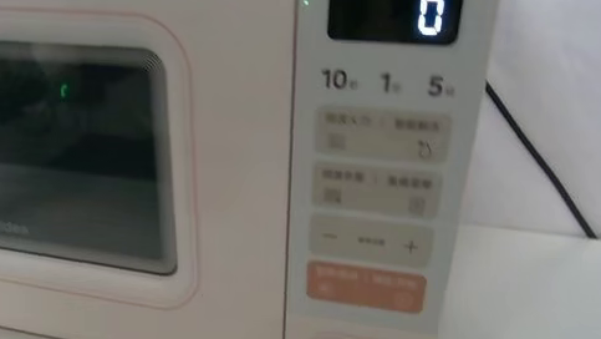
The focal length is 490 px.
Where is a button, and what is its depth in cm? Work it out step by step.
Location: (368, 241)
Endpoints: (310, 233), (431, 248)
Size in pixels = √((431 − 310)² + (248 − 233)²) = 122 px
Real size ≈ 5.8 cm
Depth = focal length × real size / size in pixels = 490 × 5.8 / 122 = 23.3 cm
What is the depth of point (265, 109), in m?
0.225
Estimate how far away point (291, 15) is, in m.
0.207
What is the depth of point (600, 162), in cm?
47.3
